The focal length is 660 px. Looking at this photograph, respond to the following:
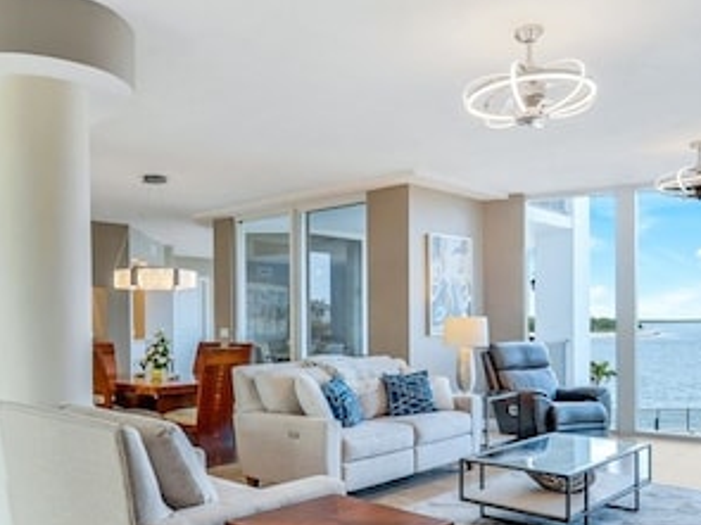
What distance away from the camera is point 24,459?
2.45 metres

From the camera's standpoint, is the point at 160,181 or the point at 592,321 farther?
the point at 592,321

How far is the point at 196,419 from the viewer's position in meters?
5.32

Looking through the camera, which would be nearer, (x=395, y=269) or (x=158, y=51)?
(x=158, y=51)

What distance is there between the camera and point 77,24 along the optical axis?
2917mm

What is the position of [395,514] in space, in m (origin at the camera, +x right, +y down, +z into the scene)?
(0.15, 0.87, 2.19)

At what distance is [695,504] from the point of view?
441 cm

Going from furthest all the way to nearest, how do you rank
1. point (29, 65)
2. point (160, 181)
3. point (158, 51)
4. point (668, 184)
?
point (160, 181) → point (668, 184) → point (158, 51) → point (29, 65)

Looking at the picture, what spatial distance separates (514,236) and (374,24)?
4912 millimetres

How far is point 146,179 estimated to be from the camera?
21.7ft

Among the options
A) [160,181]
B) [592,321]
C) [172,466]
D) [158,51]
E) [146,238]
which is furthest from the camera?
[146,238]

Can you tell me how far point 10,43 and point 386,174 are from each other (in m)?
4.35

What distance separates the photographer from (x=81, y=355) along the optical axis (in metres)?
2.97

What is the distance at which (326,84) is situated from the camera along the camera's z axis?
13.7ft

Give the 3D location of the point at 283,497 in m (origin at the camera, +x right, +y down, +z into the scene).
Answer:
(-0.25, 0.87, 2.31)

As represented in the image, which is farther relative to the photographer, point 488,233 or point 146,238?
point 146,238

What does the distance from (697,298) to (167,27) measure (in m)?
6.09

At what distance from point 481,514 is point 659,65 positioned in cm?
285

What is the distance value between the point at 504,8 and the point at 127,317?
25.0 ft

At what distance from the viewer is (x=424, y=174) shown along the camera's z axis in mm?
6737

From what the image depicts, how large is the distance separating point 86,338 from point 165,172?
3562 millimetres

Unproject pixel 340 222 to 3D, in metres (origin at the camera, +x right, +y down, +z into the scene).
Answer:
(-0.14, -0.44, 7.86)

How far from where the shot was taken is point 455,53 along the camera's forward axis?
12.4ft
